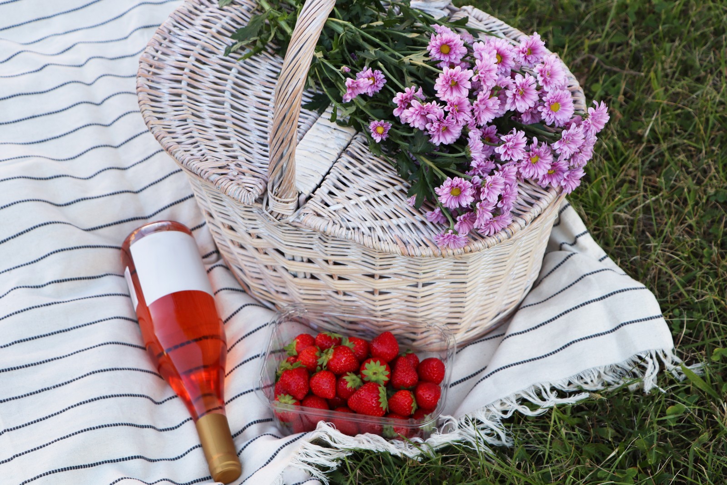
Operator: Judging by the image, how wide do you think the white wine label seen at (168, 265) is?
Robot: about 8.5 cm
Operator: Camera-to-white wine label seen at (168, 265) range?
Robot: about 90.2 cm
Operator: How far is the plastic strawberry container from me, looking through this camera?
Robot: about 90.5 cm
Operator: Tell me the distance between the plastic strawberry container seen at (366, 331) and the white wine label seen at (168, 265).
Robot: about 19.6 cm
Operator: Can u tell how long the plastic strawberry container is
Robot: about 17.5 cm
